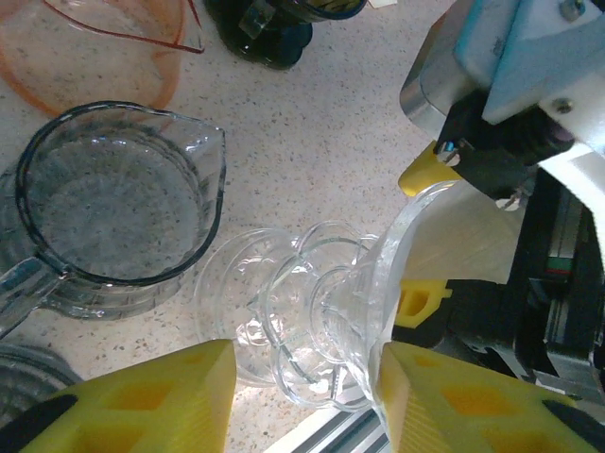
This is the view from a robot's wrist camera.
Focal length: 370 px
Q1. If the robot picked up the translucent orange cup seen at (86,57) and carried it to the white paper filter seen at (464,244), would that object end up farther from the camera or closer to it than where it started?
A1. closer

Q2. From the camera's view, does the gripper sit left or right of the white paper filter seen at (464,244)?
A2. left

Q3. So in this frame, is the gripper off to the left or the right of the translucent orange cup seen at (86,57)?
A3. right

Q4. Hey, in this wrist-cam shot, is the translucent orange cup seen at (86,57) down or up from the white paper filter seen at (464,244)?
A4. up

